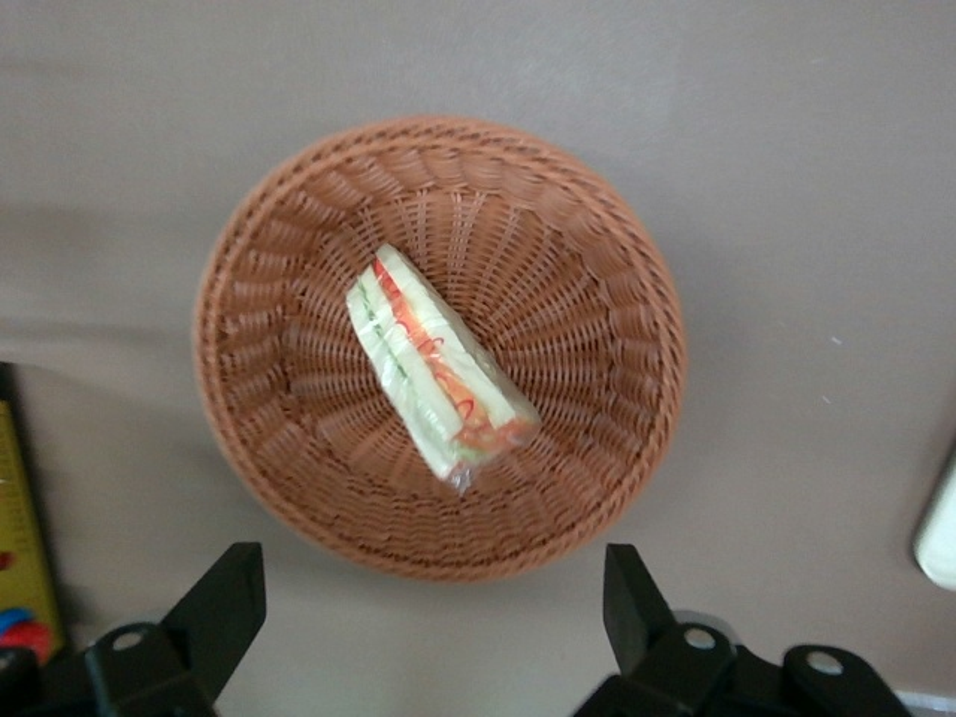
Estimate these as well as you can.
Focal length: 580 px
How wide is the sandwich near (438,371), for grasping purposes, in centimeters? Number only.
5.8
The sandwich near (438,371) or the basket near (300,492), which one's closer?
sandwich
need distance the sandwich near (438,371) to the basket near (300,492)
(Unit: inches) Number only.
6.3
